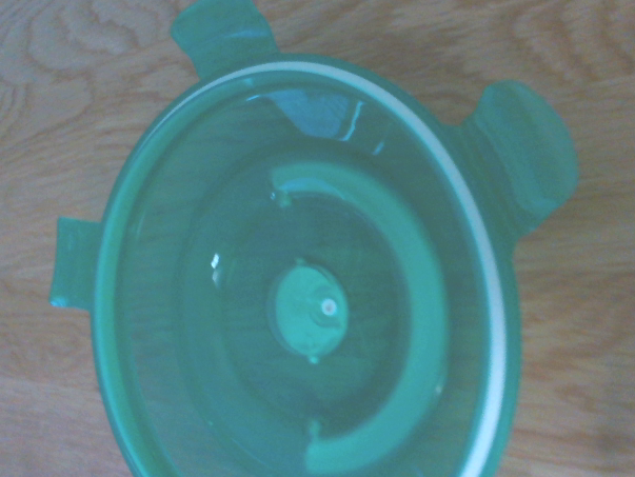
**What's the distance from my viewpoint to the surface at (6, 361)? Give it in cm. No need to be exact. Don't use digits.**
Thirty-five centimetres.

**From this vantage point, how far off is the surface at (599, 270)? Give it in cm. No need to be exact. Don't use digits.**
Seventeen centimetres.

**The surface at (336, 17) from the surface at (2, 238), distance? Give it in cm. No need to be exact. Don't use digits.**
Twenty-four centimetres.

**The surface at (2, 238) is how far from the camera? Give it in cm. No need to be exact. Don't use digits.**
Thirty-six centimetres.

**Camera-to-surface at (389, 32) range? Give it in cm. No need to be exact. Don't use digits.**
Twenty-two centimetres.

